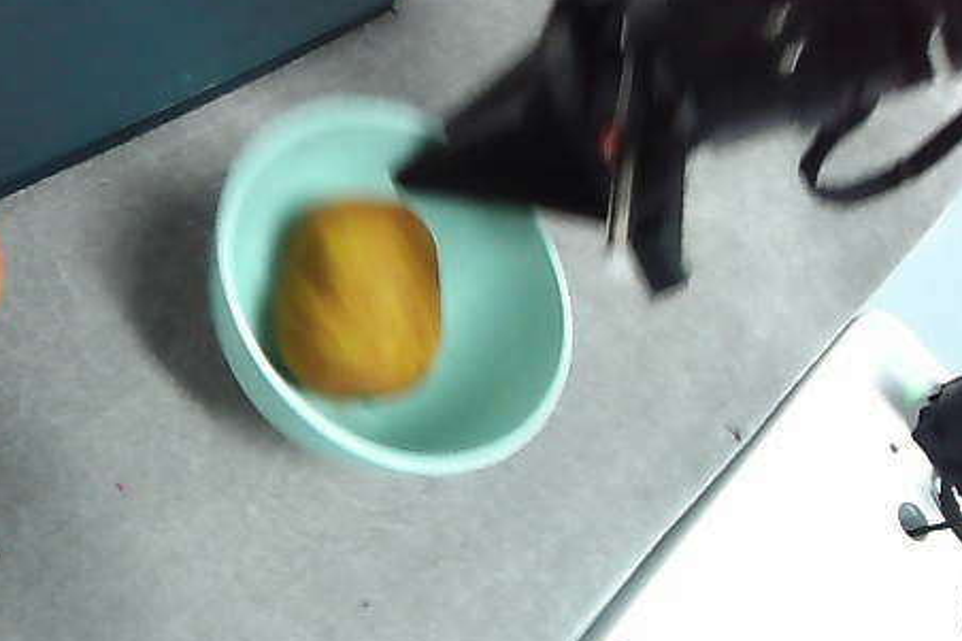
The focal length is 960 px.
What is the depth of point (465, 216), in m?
0.352
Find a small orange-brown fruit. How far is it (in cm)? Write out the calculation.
Position in the image: (360, 301)
Opposite edges: (356, 201), (356, 395)
Size in pixels = 395 − 201 = 194 px
Real size ≈ 6.6 cm
Depth = focal length × real size / size in pixels = 960 × 6.6 / 194 = 32.7 cm
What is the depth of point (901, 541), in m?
0.463
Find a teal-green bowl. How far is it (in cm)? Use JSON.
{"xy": [488, 397], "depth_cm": 35.4}
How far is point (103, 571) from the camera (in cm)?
30.3
